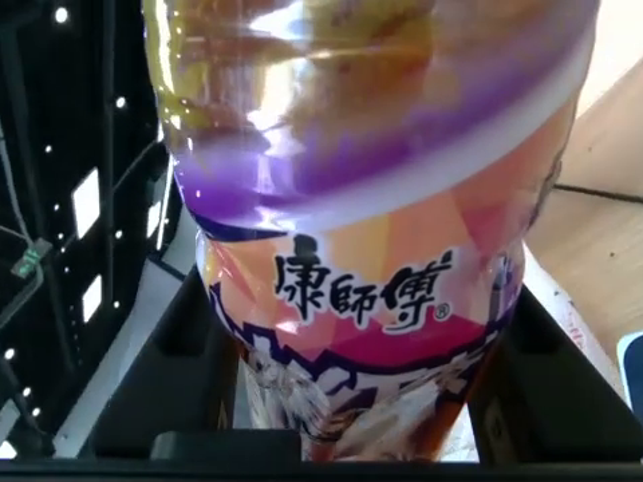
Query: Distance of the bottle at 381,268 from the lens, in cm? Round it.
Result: About 6 centimeters.
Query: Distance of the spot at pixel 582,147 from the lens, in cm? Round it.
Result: About 44 centimeters.
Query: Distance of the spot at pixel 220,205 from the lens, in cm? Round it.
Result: About 6 centimeters.
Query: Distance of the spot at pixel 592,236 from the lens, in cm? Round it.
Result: About 38 centimeters.
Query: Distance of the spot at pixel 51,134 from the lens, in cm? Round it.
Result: About 335 centimeters.
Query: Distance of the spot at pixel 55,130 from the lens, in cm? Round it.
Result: About 336 centimeters.
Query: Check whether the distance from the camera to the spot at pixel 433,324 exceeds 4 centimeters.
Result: Yes.
